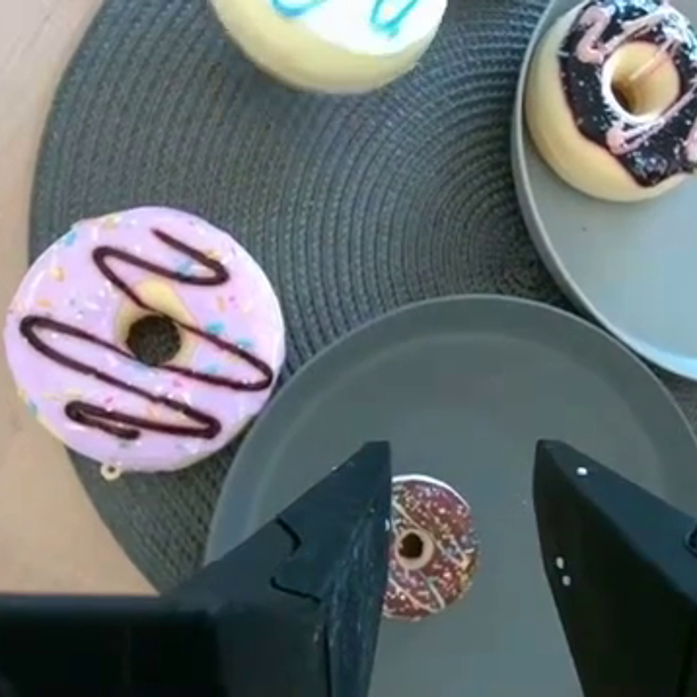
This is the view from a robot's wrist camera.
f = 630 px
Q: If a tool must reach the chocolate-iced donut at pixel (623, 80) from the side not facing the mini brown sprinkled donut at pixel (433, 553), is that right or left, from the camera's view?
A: right
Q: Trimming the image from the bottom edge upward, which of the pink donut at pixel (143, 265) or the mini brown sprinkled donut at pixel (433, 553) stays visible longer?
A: the pink donut
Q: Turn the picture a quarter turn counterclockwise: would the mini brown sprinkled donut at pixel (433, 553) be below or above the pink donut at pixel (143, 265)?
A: above
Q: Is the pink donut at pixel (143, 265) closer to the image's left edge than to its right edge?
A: yes
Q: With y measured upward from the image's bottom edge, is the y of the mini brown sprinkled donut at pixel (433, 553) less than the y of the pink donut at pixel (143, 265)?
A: yes
